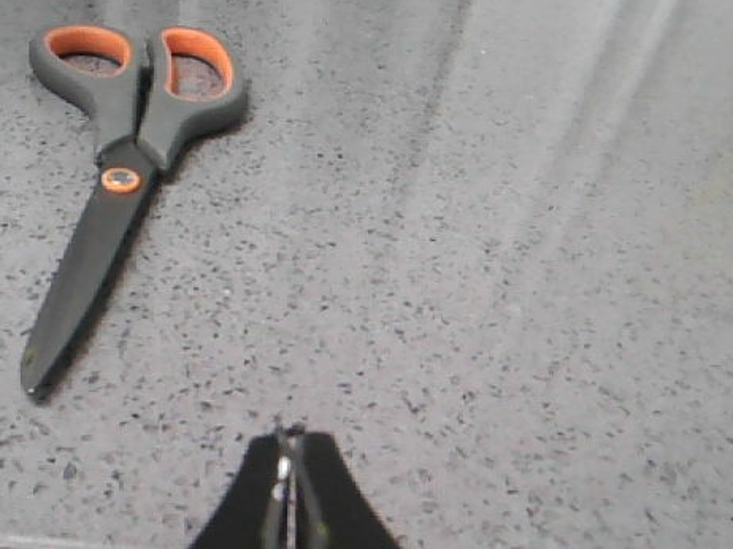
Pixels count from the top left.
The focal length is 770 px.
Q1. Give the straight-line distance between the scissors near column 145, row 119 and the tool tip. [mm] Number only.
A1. 170

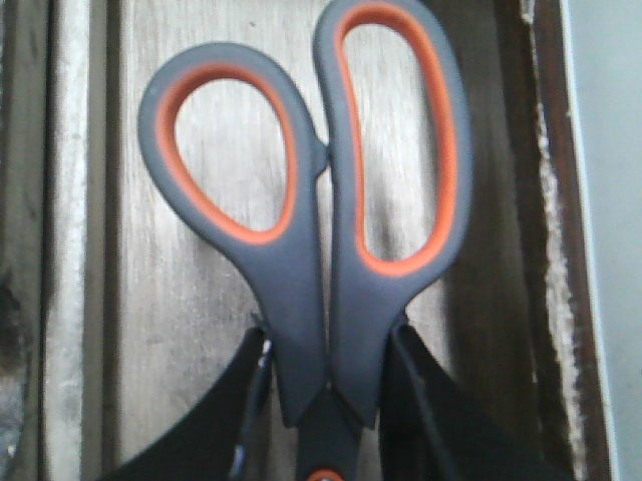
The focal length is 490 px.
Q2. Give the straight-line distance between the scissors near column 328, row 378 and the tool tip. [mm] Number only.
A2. 17

